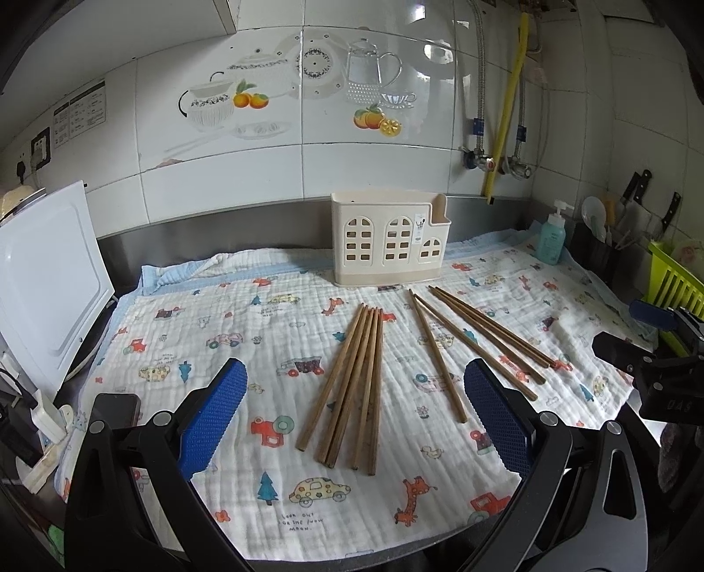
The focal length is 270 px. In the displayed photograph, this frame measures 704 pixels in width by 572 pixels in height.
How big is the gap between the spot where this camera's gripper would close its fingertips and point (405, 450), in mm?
153

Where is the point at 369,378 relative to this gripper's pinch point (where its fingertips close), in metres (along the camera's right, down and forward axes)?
(0.016, 0.067, 0.153)

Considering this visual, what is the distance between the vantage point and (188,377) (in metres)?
0.27

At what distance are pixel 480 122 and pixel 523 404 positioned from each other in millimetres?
609

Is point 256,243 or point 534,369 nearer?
point 534,369

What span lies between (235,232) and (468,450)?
1.645 ft

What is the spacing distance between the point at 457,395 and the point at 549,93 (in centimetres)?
82.0

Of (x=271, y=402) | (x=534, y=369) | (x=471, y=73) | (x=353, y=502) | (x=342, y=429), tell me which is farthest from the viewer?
(x=471, y=73)

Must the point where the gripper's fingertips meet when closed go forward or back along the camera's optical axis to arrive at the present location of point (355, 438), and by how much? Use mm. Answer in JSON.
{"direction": "forward", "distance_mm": 97}

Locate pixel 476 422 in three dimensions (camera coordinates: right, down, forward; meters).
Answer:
(0.125, 0.142, 0.234)

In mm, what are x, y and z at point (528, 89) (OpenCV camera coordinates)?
(474, -534, 481)

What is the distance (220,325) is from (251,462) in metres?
0.21

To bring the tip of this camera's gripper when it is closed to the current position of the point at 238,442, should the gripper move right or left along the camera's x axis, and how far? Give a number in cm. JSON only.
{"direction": "left", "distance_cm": 11.2}

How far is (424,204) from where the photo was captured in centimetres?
38.8

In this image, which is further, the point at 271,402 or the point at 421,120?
the point at 421,120

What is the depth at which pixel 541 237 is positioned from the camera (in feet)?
1.82

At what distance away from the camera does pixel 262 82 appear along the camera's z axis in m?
0.37

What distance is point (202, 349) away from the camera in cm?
31.1

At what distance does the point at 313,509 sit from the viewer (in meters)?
0.16

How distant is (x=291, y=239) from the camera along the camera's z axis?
0.52 metres

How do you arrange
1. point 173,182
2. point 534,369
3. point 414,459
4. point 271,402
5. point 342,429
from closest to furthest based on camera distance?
1. point 414,459
2. point 342,429
3. point 271,402
4. point 534,369
5. point 173,182

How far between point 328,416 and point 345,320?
0.15 meters

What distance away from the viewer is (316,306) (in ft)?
1.32

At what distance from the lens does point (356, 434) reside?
0.752 ft

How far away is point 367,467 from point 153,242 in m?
0.53

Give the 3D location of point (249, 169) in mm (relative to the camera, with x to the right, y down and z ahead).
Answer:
(-198, -216, 447)
